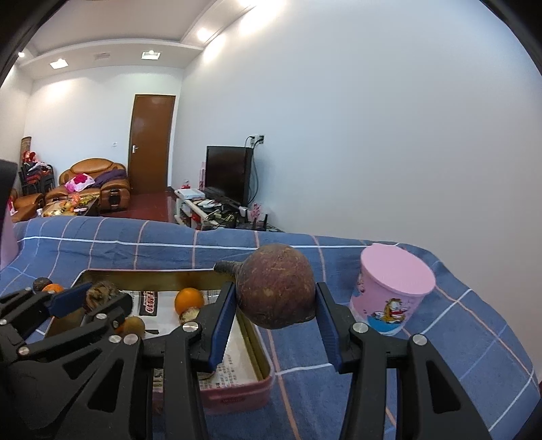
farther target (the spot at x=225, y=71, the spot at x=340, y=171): spot at x=225, y=71
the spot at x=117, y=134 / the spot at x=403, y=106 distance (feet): 14.3
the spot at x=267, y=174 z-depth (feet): 4.9
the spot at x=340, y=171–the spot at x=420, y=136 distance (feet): 1.6
